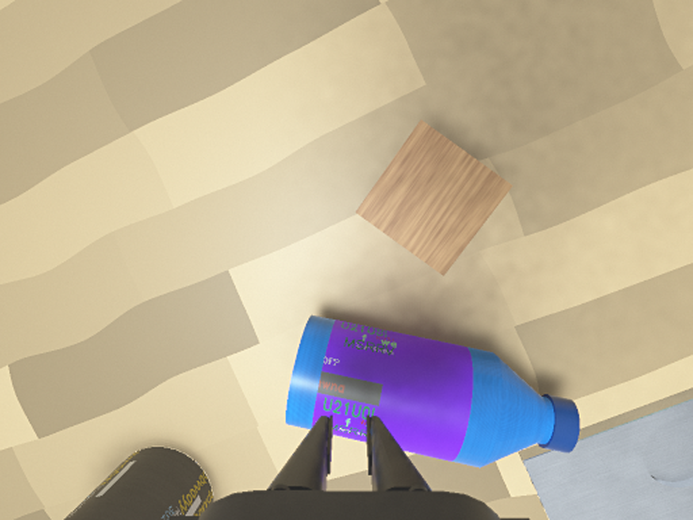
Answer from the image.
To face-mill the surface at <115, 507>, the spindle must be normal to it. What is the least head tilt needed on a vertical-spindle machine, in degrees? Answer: About 90°.
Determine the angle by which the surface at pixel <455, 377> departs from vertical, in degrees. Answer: About 45°.
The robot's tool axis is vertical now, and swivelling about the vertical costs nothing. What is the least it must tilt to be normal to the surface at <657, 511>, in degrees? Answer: About 0°.
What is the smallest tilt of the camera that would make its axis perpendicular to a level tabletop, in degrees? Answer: About 9°.
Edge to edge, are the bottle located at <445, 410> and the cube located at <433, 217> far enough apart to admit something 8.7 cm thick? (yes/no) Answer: No.
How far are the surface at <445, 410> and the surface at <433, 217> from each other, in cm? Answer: About 9.9 cm.
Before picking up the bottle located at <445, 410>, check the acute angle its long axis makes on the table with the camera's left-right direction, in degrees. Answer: About 11°.
